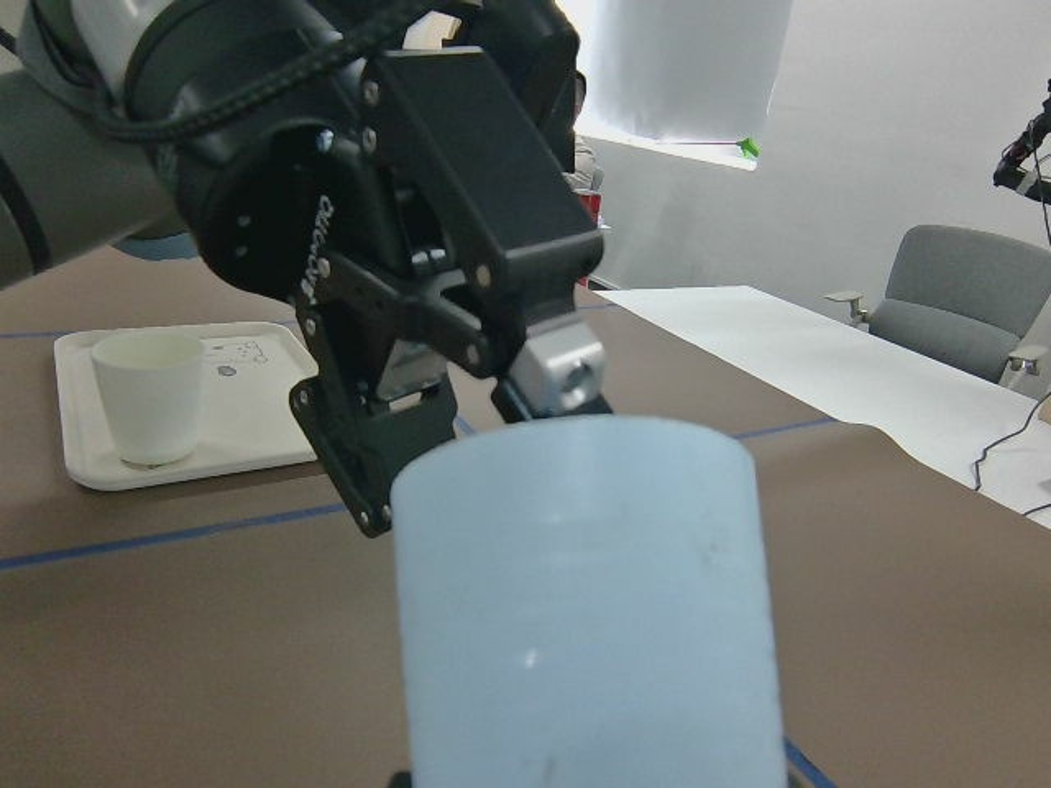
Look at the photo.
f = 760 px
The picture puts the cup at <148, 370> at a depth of 52.3 cm.
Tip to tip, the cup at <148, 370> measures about 10.0 cm.
